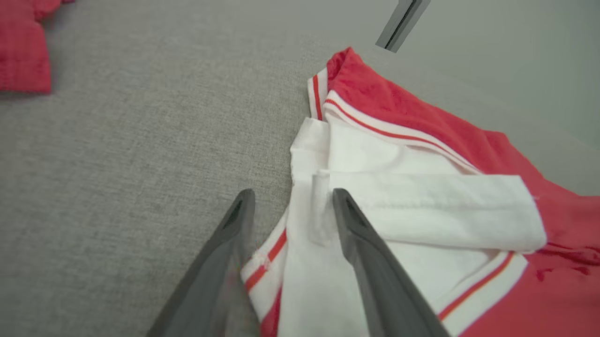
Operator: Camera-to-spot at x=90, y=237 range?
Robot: 89 mm
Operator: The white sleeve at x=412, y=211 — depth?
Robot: 114 mm
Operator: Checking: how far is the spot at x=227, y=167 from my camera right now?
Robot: 122 mm
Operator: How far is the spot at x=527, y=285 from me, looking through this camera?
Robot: 122 mm
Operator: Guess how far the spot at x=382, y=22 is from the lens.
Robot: 570 mm
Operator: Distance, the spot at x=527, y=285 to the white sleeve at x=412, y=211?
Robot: 85 mm
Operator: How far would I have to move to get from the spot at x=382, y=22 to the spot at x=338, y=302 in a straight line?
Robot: 685 mm
